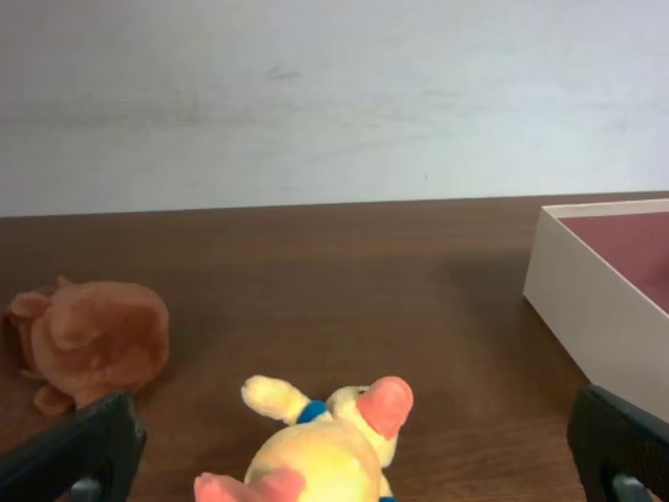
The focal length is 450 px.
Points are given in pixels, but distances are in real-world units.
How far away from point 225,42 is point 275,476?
0.47 metres

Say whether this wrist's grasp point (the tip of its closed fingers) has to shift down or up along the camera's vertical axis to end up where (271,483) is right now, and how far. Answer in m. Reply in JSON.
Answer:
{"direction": "down", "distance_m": 0.064}

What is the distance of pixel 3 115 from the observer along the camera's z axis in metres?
0.54

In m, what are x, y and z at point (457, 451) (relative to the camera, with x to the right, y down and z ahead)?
(0.078, 0.126, 0.279)

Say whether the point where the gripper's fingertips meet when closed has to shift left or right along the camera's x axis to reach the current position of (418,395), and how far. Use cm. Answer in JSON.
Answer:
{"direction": "right", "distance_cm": 5.6}

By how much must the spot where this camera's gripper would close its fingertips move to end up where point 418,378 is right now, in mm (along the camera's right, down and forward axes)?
(59, 61, 239)

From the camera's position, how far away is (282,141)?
56.6 centimetres

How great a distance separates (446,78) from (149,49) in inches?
13.44

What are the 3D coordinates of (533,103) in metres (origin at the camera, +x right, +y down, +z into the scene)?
(0.253, -0.187, 0.559)

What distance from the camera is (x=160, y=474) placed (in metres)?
0.28

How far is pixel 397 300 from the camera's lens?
41.8 centimetres

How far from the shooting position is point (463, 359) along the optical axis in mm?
350

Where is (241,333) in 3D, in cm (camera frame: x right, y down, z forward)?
(-7.7, 6.9, 38.3)

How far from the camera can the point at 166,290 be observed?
443 mm

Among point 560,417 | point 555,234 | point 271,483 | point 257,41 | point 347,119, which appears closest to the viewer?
point 271,483

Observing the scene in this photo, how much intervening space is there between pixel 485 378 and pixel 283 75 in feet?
1.30

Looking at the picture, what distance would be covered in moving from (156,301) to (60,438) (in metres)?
0.26

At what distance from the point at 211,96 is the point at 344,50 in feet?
0.54

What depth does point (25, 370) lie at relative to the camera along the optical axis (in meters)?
0.33

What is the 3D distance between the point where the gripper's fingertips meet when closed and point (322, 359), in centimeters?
26.5

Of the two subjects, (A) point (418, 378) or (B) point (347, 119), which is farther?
(B) point (347, 119)

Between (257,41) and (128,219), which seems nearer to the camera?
(257,41)

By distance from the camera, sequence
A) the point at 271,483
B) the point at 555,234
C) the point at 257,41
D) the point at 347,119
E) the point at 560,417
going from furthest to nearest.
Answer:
the point at 347,119
the point at 257,41
the point at 555,234
the point at 560,417
the point at 271,483

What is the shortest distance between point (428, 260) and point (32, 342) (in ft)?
1.14

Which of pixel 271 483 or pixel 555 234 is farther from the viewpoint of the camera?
pixel 555 234

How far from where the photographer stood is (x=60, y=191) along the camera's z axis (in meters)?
0.58

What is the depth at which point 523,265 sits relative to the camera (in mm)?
465
